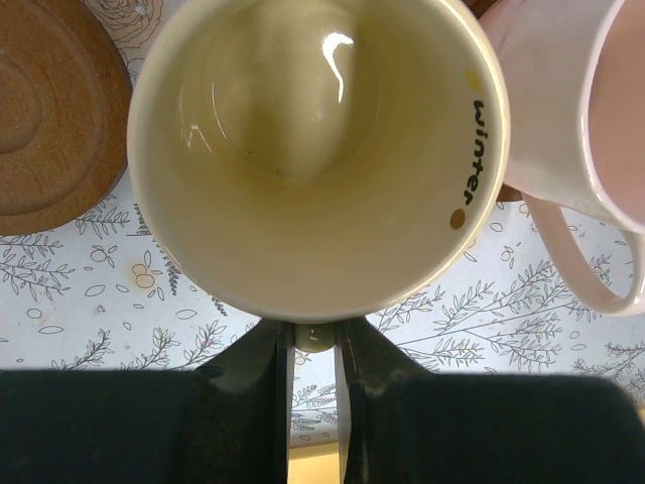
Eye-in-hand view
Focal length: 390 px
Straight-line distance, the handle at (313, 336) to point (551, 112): 9.6cm.
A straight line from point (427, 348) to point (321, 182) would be 13.1cm long.
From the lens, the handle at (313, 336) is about 12.7cm away.
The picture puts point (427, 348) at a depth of 23.5cm.
